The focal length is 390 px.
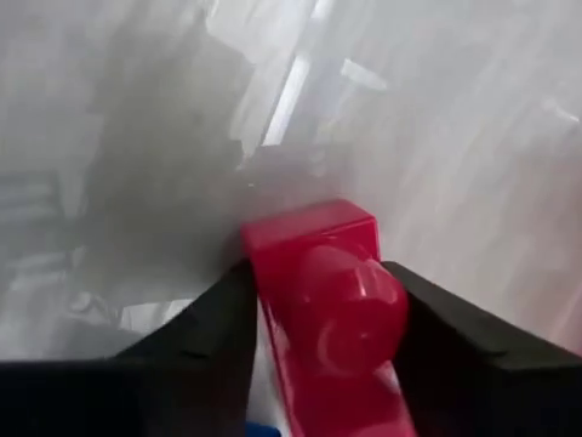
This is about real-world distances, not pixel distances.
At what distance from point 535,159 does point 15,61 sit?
0.467ft

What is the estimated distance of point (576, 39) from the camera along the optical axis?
4.66 inches

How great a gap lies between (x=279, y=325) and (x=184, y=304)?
2.8cm

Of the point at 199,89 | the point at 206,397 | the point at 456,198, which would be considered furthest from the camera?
the point at 456,198

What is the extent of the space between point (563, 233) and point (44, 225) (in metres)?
0.159

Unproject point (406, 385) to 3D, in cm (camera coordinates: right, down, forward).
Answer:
(2.6, 3.7, 8.7)

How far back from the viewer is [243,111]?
0.307 ft

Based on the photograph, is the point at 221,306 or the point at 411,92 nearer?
the point at 221,306

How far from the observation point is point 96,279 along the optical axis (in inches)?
3.67

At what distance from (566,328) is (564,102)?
85 millimetres

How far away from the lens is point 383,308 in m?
0.078

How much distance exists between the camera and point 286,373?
3.62 inches

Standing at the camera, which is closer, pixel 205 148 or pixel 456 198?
pixel 205 148

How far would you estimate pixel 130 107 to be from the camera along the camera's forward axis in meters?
0.086

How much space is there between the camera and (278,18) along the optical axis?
0.091 metres

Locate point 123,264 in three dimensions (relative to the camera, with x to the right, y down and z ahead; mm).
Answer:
(-41, 11, 94)

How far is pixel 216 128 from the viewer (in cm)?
9.3
